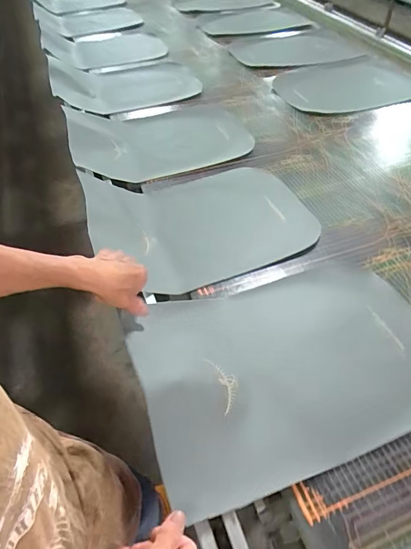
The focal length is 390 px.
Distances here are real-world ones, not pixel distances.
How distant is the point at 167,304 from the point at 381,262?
426 mm

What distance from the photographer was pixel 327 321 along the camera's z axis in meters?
0.672

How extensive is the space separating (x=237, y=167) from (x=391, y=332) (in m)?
0.526

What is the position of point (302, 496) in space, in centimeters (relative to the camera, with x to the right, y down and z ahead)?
(12.6, 28.8, 50.7)

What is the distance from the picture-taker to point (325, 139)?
104.0 centimetres

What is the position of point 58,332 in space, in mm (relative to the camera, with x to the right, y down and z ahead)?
(-575, 226, 1523)

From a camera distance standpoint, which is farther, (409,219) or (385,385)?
(409,219)

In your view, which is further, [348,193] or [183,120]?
[183,120]

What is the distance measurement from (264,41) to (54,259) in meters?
1.384

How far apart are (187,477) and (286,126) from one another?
95.8 cm

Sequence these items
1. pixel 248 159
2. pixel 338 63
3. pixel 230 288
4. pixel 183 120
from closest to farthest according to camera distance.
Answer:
pixel 230 288 → pixel 248 159 → pixel 183 120 → pixel 338 63

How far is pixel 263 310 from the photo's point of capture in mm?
681

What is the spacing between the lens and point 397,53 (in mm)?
1335

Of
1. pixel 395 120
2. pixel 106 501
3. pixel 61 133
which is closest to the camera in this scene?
pixel 106 501

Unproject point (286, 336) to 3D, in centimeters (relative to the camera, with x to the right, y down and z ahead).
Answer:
(13.6, 10.4, 65.7)

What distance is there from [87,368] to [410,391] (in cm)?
118.2

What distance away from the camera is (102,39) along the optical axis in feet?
5.790

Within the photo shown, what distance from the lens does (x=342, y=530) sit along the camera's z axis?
0.485 metres

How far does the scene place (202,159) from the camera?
3.334 ft

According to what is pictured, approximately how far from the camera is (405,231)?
0.813 meters

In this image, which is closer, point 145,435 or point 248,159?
point 248,159

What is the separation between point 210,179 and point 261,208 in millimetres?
148

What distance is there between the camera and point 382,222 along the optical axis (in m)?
0.832
